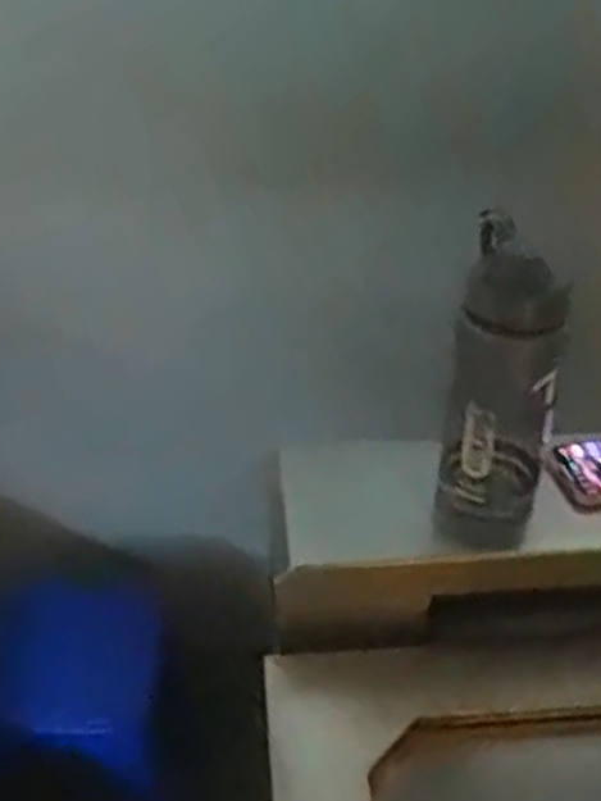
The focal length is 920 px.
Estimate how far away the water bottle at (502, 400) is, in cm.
80.0
